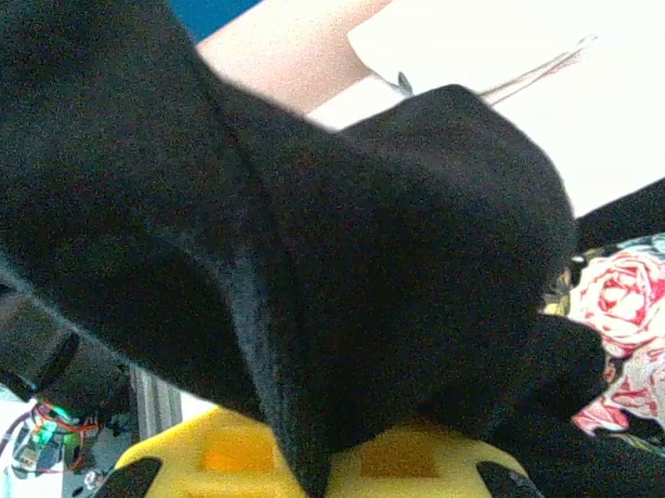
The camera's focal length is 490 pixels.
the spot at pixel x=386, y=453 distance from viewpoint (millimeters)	74
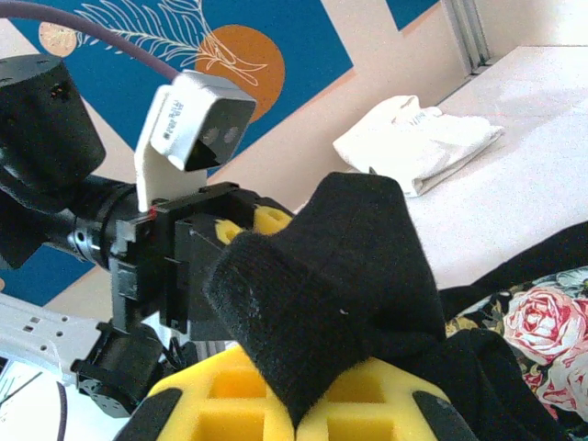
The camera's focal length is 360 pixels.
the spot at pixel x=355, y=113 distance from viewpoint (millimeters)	712
